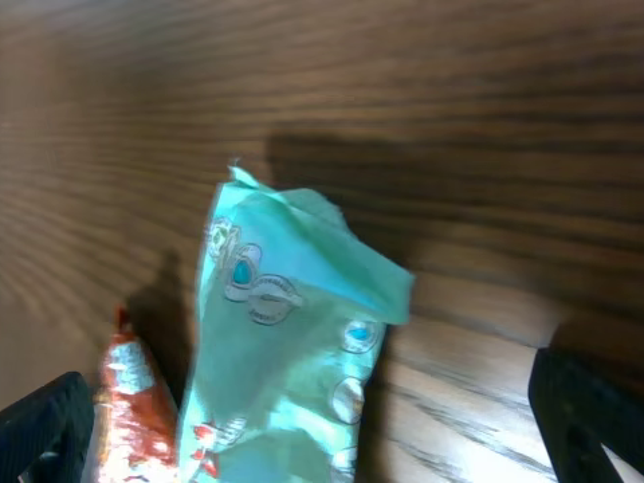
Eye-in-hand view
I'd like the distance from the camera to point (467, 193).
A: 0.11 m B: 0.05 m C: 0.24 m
A
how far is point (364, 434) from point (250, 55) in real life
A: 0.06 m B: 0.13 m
B
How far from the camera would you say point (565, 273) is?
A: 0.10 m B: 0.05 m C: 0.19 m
A
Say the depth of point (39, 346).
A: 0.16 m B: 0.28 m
B
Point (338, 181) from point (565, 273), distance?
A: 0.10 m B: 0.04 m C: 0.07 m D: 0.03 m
C
